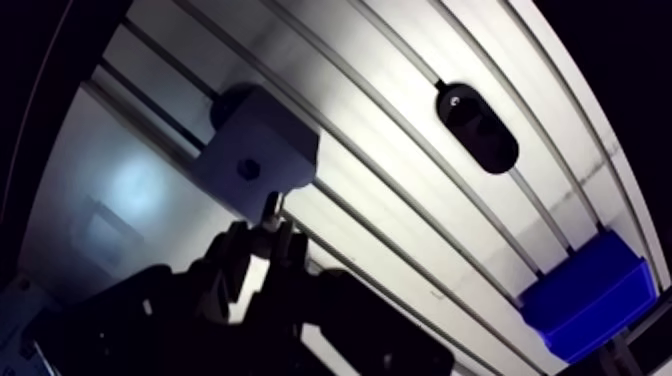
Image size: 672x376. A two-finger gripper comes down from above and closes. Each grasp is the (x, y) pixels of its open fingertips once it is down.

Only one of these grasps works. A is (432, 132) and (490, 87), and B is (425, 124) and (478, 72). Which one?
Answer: A

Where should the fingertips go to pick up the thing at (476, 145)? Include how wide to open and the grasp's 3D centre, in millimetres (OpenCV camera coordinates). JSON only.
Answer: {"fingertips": [[439, 139], [489, 87]], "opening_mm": 70, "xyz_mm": [122, -78, 334]}

